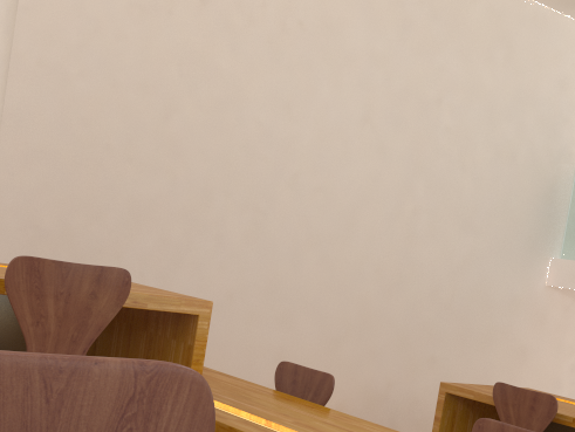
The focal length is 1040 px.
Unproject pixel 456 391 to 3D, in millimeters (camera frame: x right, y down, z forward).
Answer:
(911, 954, 5681)

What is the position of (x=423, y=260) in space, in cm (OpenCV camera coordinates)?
(98, 33, 765)

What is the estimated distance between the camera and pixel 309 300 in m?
7.00

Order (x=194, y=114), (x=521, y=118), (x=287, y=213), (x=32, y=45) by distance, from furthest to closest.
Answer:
1. (x=521, y=118)
2. (x=287, y=213)
3. (x=194, y=114)
4. (x=32, y=45)

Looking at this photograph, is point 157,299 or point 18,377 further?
point 157,299

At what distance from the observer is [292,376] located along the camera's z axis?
15.1 ft

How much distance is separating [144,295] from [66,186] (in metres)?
2.73

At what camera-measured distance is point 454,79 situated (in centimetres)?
770

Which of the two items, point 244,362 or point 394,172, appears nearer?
point 244,362

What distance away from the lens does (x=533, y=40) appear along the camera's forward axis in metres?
8.19

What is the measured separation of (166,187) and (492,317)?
3158mm

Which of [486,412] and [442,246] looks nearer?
[486,412]

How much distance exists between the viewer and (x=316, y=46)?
688cm

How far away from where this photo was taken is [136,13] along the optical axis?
6027 mm

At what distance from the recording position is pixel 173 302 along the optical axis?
331 centimetres

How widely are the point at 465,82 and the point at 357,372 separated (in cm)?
225

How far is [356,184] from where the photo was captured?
719 cm

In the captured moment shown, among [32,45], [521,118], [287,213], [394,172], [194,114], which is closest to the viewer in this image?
[32,45]

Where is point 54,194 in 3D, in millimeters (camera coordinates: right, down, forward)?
(-1307, -121, 5771)

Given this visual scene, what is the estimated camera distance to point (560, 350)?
28.6ft

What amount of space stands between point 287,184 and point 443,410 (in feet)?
6.14

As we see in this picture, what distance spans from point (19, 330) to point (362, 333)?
3.90m

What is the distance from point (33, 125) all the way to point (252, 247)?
1693 millimetres
